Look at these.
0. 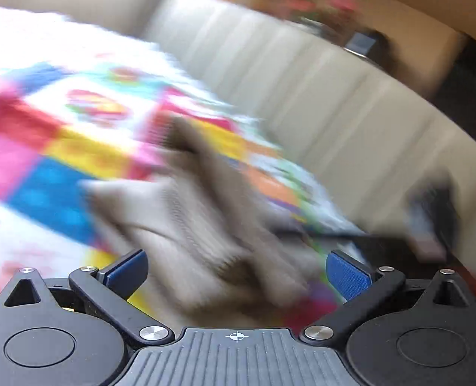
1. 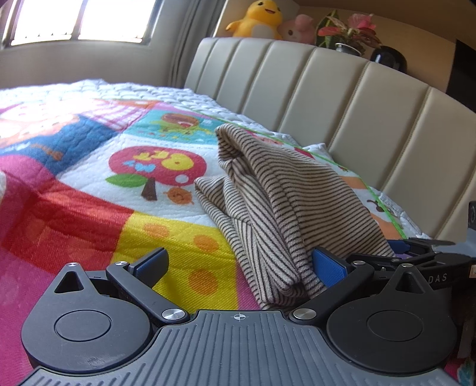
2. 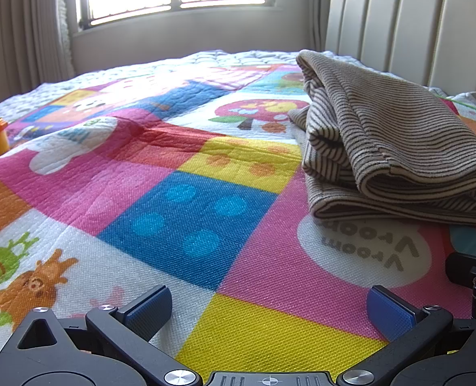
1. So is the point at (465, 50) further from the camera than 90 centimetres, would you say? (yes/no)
no
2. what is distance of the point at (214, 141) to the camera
around 29.7 centimetres
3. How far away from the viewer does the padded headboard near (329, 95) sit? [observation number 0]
around 63.8 centimetres
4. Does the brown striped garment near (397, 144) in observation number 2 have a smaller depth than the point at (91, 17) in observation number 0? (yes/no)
yes
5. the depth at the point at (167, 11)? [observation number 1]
around 134.0 centimetres
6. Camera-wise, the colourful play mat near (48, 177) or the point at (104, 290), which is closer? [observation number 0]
the point at (104, 290)
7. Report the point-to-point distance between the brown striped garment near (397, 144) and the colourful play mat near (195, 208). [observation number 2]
around 15.0 centimetres
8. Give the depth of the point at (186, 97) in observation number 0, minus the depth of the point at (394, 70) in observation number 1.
23.0 centimetres
